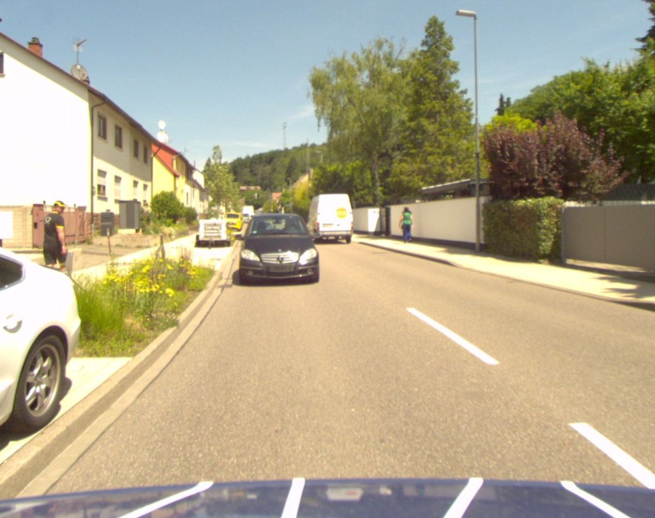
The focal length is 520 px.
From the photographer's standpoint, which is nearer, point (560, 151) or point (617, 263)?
point (617, 263)

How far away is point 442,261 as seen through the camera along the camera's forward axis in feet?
55.8

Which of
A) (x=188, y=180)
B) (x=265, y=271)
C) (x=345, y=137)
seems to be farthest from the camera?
(x=188, y=180)

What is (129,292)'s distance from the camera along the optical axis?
7.92 m

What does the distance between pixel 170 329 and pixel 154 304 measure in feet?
1.57

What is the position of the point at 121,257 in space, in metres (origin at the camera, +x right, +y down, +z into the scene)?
(-7.91, -0.10, 19.70)

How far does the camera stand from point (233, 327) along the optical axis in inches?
309

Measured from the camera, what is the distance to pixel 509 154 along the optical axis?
16.2m

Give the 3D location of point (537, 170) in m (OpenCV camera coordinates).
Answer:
(6.19, -2.67, 15.79)

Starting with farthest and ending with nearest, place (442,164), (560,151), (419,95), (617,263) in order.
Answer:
1. (419,95)
2. (442,164)
3. (560,151)
4. (617,263)

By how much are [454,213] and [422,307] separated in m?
11.9

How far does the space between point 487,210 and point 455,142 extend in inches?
428

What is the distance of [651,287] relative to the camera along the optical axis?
11.0 m

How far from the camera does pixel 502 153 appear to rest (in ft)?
54.4

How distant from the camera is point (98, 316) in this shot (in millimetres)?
5976

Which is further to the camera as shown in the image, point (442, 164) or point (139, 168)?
point (139, 168)

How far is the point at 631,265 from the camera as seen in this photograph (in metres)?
12.0

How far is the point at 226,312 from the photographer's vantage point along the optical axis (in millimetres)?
9097

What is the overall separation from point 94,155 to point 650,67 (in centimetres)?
2319

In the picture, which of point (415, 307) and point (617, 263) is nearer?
point (415, 307)

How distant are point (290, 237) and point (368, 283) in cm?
218

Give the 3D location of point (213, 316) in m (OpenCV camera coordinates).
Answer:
(-1.92, 0.93, 8.72)

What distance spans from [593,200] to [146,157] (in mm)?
30225
